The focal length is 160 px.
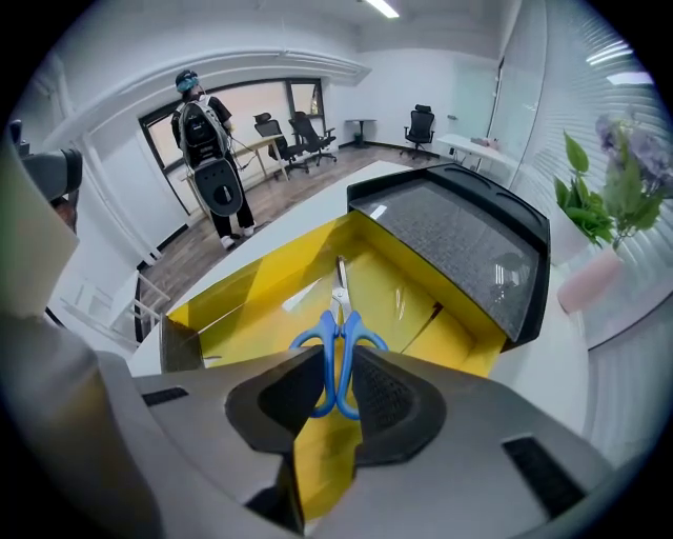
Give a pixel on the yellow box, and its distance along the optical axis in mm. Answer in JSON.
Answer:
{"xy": [246, 299], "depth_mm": 163}

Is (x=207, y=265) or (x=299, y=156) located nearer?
(x=207, y=265)

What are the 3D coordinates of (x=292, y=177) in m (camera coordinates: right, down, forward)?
(-0.800, -1.603, 2.482)

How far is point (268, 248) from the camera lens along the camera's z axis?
22.7cm

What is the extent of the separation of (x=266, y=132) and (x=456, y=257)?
3354mm

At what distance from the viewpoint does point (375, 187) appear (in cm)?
18.0

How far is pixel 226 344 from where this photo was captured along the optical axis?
0.456ft

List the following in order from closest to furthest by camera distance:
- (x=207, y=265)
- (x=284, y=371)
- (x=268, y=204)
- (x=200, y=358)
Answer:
(x=284, y=371) → (x=200, y=358) → (x=207, y=265) → (x=268, y=204)

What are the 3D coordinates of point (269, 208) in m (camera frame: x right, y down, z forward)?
(-0.891, -0.784, 1.885)

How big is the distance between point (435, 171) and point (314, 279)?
24.0 cm

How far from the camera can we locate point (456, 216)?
0.488 feet

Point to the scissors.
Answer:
(339, 340)

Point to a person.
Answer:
[201,136]

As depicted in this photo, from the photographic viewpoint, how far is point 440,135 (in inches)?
94.86

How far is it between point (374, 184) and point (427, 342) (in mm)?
181

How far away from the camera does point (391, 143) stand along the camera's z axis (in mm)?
3197

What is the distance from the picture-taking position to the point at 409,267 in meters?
0.157

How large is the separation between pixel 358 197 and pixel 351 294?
0.111m

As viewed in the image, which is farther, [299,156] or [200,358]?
[299,156]

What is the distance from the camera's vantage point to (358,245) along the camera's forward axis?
0.671 feet
